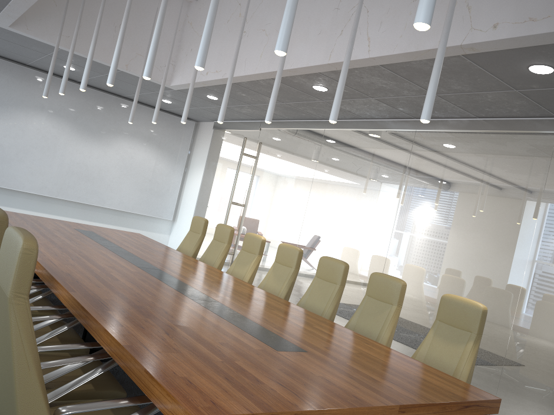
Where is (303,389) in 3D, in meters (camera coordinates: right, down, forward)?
(0.14, 0.94, 2.68)

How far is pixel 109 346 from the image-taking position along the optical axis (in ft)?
9.32

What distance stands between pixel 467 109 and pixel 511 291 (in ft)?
7.29

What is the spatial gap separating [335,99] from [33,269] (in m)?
3.01

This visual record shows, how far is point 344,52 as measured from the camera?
18.4 ft

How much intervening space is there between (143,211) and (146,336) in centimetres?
972

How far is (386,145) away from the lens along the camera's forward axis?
781 cm

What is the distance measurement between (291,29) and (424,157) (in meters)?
4.71

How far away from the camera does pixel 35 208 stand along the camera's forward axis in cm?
1117

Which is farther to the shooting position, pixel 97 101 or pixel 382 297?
pixel 97 101

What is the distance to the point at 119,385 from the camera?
3.34 m

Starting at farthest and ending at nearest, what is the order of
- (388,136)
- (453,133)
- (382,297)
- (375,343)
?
(388,136)
(453,133)
(382,297)
(375,343)

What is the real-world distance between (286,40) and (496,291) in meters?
4.40

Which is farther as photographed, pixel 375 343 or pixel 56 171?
pixel 56 171

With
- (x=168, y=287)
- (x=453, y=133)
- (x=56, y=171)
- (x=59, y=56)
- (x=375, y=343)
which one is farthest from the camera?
(x=56, y=171)

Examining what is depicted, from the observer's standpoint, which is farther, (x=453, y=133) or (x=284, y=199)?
(x=284, y=199)

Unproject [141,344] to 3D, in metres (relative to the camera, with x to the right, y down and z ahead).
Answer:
(-0.73, 0.74, 2.81)

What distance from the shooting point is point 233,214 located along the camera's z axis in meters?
10.8

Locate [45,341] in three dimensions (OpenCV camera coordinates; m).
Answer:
(-1.68, 0.98, 3.80)

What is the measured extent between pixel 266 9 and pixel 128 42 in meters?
2.83

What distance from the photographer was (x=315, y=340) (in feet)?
12.6

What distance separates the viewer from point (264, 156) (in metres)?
10.4

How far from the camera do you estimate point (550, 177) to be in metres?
5.77
